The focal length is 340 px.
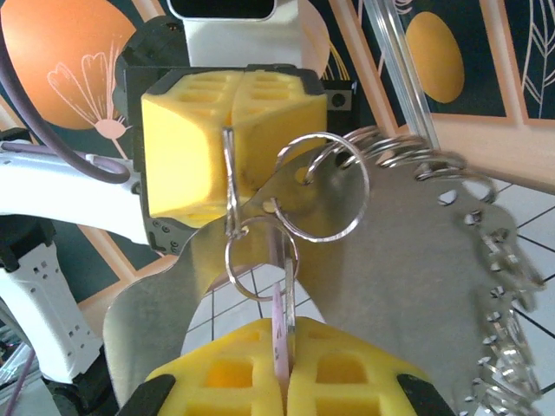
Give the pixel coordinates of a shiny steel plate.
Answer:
(408, 260)

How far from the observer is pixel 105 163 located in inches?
11.09

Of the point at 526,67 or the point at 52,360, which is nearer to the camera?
the point at 52,360

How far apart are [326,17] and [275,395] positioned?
0.79 meters

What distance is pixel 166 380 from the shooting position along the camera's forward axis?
6.2 centimetres

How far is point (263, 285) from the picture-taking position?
702mm

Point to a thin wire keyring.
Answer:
[229,178]

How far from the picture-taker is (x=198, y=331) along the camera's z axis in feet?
2.19

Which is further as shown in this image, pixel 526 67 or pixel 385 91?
pixel 385 91

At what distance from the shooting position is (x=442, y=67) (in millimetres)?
652

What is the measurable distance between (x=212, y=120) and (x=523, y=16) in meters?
0.56

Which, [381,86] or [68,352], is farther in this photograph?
[381,86]

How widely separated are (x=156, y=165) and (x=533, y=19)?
560 millimetres

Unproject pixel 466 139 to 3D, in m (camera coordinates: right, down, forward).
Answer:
(0.388, -0.148, 0.695)

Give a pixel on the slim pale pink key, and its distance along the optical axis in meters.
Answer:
(279, 329), 0.070 meters

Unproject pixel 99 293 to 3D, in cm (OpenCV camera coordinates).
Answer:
(-41.7, 19.2, 79.8)

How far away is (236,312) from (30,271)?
36.8cm

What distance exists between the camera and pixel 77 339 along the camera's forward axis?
17.64 inches

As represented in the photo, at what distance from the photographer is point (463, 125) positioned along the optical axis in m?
0.68

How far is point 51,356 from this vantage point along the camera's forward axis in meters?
0.43
